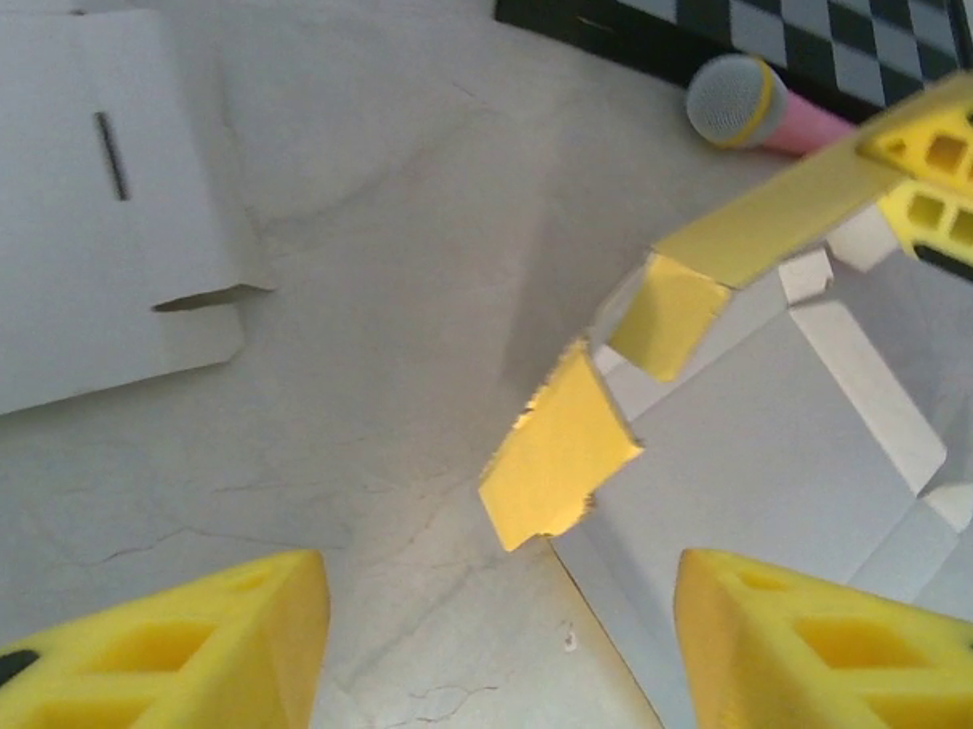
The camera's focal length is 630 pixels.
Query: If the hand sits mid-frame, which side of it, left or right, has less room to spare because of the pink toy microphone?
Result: Right.
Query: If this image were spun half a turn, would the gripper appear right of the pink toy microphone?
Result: Yes.
